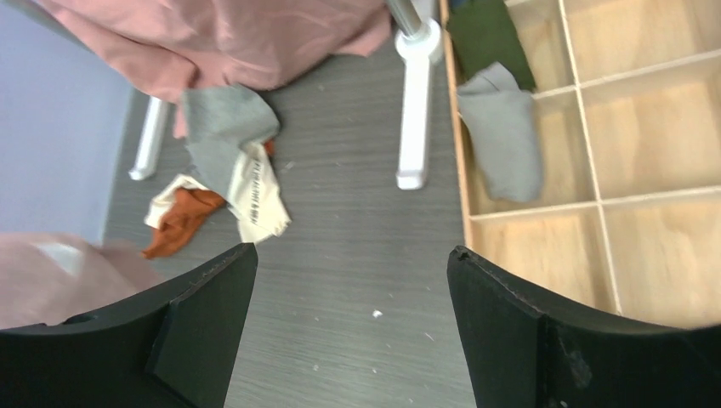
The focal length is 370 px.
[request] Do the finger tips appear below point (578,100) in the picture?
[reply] yes
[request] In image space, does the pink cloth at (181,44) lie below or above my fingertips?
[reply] above
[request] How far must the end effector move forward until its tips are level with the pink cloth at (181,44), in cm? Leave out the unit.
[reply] 37.4
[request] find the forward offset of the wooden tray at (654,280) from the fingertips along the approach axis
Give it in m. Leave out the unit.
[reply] 0.072
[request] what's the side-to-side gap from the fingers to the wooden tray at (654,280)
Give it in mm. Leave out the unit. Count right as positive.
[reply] 262
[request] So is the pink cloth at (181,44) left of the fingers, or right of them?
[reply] left
